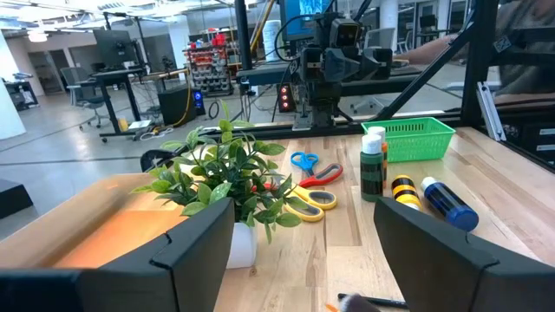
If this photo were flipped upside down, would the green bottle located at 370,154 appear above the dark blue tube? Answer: no
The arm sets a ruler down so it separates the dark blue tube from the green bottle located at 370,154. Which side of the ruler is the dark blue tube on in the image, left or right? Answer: right
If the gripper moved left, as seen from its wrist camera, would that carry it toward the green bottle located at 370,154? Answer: no
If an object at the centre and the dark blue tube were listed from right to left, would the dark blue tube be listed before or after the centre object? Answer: before
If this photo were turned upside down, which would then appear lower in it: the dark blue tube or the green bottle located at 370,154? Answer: the green bottle
